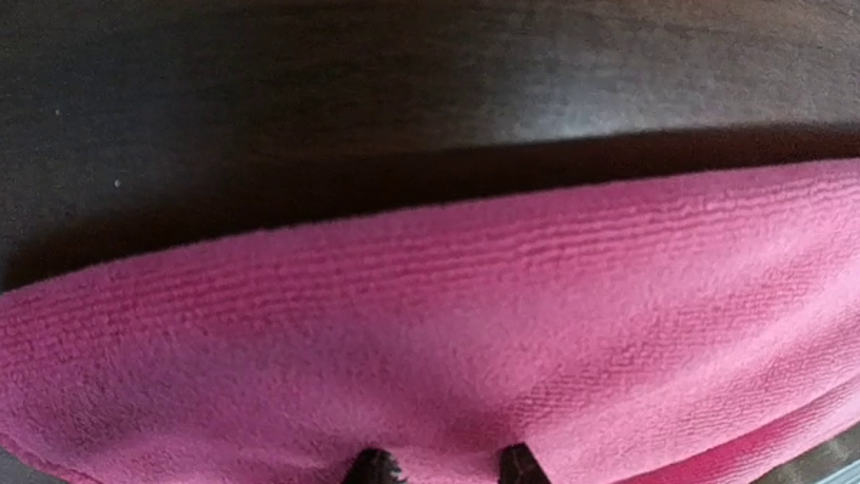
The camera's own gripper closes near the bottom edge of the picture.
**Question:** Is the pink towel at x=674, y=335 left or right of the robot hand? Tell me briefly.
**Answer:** My answer: right.

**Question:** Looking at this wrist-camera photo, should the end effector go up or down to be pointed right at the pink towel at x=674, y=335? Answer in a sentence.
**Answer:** I'd say up.

